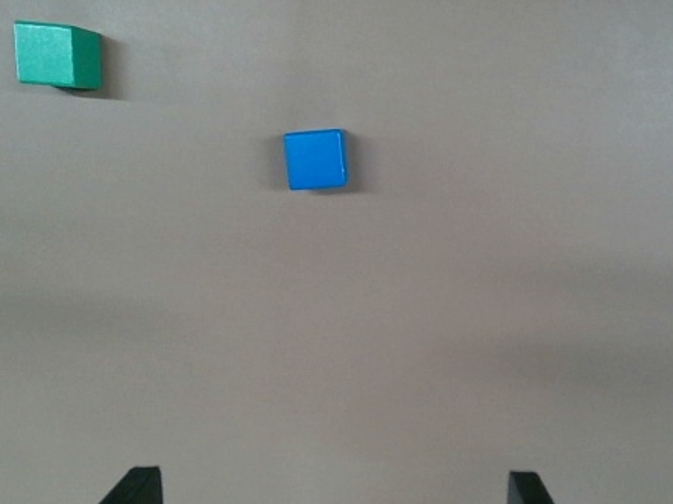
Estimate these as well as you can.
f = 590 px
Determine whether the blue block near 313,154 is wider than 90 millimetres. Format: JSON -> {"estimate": false}
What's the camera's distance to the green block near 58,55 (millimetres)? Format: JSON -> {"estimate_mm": 485}
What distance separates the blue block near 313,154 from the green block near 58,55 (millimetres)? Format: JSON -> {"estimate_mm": 226}
